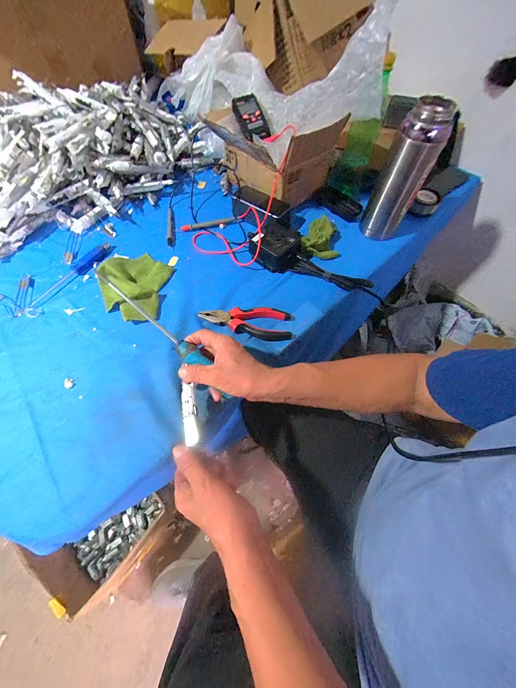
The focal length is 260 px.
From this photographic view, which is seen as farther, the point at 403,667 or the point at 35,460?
the point at 35,460

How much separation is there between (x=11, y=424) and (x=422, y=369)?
0.583m

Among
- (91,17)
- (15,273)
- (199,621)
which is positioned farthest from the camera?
(91,17)

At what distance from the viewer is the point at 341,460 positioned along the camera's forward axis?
483 mm

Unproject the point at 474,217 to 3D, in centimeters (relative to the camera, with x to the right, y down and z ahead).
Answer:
(62.6, -36.8, 74.2)

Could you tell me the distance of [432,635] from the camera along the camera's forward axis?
0.244m

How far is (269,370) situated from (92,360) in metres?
0.298

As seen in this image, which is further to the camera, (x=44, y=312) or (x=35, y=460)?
(x=44, y=312)

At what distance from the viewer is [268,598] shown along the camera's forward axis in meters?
0.234

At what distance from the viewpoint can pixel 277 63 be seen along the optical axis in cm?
61.3

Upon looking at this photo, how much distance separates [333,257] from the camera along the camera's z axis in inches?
20.83

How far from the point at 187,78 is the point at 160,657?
152.7 cm

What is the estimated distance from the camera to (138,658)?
0.701m

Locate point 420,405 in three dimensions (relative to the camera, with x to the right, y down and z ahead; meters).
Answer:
(0.223, 0.085, 0.353)

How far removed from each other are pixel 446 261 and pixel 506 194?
0.210 m

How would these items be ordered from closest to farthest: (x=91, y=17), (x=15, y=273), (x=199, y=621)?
(x=199, y=621) → (x=15, y=273) → (x=91, y=17)

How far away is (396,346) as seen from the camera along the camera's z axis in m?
1.019

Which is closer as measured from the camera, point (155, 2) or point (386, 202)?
point (386, 202)

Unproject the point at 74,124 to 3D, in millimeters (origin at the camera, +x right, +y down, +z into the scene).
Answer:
(-379, -452, 529)

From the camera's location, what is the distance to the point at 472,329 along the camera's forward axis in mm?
912

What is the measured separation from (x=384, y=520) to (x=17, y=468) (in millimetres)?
496

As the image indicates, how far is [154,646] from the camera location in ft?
2.319

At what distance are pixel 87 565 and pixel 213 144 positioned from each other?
121.5 cm
